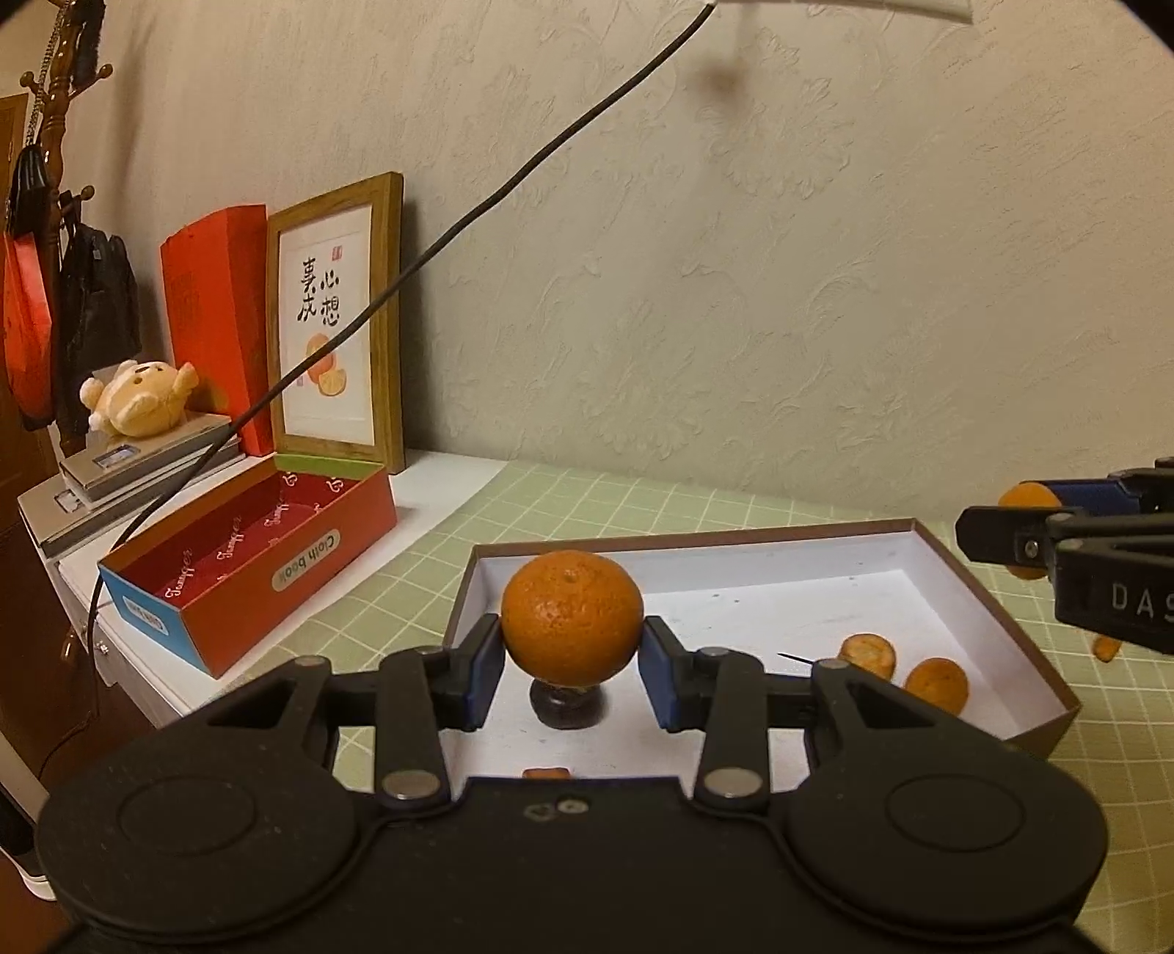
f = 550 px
**Question:** I'm about to grab the round mandarin @ (572, 610). How wide is it (mm)?
**Answer:** 39

**Question:** Depth estimate for the round mandarin @ (572, 610), please. Use mm.
**Answer:** 141

**Question:** In three-dimensional space, how far apart are the round mandarin @ (572, 610) and the shallow white box @ (792, 591) (mm)?
**Answer:** 280

**Question:** Give the 3D distance separating the plush toy @ (144, 398) and the red box @ (287, 505). Use mm.
**Answer:** 340

